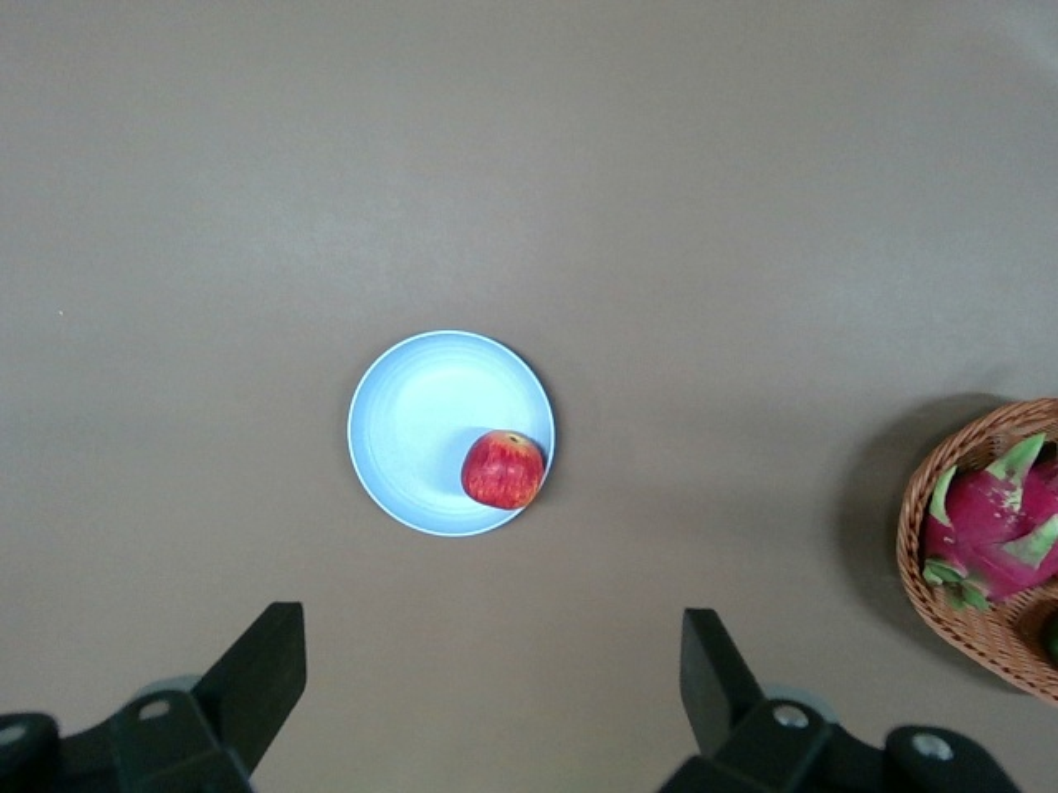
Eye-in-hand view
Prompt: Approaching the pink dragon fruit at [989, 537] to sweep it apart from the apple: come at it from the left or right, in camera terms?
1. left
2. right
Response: 1. left

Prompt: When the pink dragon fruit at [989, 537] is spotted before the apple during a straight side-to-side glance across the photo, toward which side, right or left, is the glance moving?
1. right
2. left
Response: 2. left

